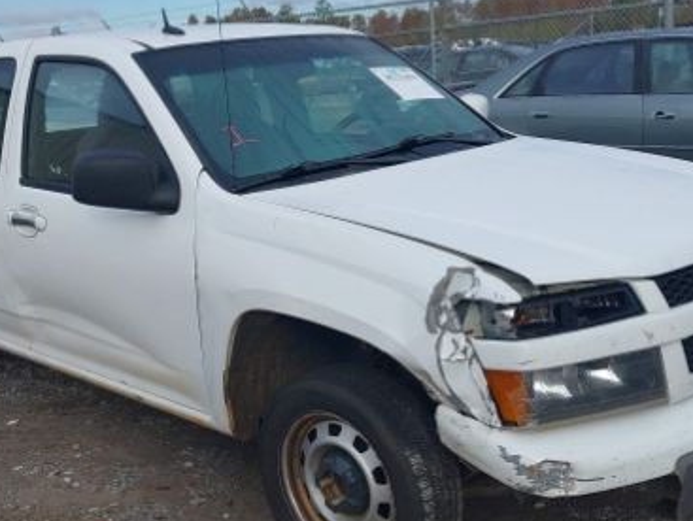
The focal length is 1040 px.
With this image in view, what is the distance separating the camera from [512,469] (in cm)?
285

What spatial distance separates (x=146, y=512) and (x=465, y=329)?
73.0 inches

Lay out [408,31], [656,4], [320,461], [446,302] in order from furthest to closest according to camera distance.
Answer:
[408,31], [656,4], [320,461], [446,302]

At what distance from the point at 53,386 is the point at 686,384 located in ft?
12.0

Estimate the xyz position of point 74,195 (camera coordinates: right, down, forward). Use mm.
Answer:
(-982, -236, 3721)

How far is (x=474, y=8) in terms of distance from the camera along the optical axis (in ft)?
48.7

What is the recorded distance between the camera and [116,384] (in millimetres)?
4197

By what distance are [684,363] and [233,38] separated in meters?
2.31

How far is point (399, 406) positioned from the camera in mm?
3148

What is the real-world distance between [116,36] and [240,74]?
0.61 m

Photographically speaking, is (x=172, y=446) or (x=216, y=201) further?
(x=172, y=446)

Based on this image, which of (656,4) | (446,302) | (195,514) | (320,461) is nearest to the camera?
(446,302)

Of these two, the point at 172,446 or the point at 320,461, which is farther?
the point at 172,446

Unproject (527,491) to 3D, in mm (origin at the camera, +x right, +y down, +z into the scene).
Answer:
(494, 634, 2875)

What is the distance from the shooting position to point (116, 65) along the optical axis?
4077 millimetres

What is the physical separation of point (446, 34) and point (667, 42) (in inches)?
252

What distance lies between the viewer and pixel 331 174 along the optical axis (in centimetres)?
379

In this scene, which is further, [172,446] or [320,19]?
[320,19]

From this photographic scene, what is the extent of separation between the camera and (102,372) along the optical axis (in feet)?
14.0

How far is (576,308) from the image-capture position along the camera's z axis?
9.61 ft

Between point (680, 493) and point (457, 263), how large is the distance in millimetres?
900

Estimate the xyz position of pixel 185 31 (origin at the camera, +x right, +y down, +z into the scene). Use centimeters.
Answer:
(-68, -97, 442)

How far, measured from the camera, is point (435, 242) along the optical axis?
3065mm
